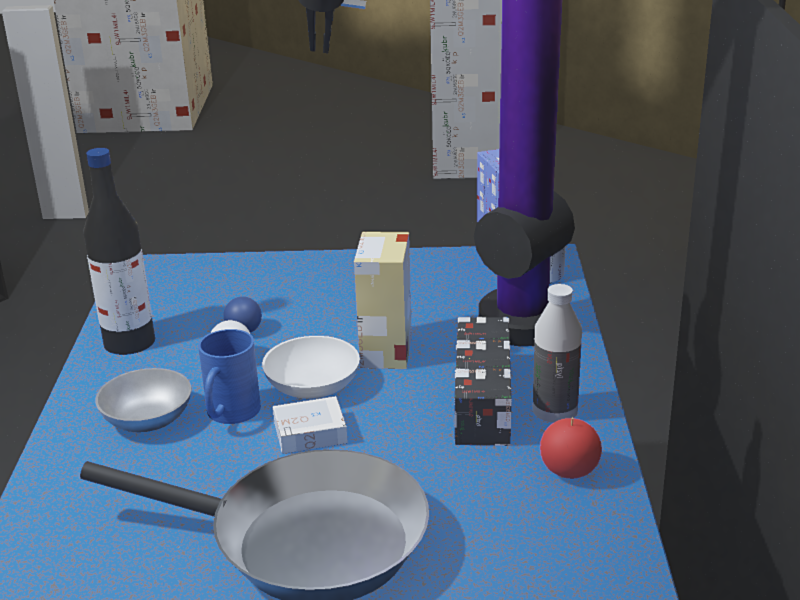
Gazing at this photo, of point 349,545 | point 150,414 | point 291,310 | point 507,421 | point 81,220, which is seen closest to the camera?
point 349,545

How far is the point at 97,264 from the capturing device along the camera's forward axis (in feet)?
5.315

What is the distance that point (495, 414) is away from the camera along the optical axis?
1443 millimetres

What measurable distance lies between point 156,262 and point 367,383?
533 mm

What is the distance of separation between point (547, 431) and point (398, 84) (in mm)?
3518

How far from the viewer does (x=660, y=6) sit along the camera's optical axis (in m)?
3.829

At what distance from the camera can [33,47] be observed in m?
3.410

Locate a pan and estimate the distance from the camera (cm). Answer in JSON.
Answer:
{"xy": [304, 520], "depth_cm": 134.4}

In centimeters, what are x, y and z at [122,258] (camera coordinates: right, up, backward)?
(-38.8, 5.8, -161.7)

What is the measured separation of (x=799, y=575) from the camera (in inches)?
56.12

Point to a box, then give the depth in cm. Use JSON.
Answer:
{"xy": [483, 382], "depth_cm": 146.3}

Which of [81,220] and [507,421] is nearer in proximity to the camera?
[507,421]

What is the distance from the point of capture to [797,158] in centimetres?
139.4

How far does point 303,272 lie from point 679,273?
1.638m

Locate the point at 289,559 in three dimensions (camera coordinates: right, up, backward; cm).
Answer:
(-12.3, -28.8, -128.6)

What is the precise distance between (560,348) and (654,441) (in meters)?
1.189

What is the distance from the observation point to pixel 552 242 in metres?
1.623

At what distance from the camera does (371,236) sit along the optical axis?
5.312ft

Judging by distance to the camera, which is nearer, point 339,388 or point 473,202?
point 339,388
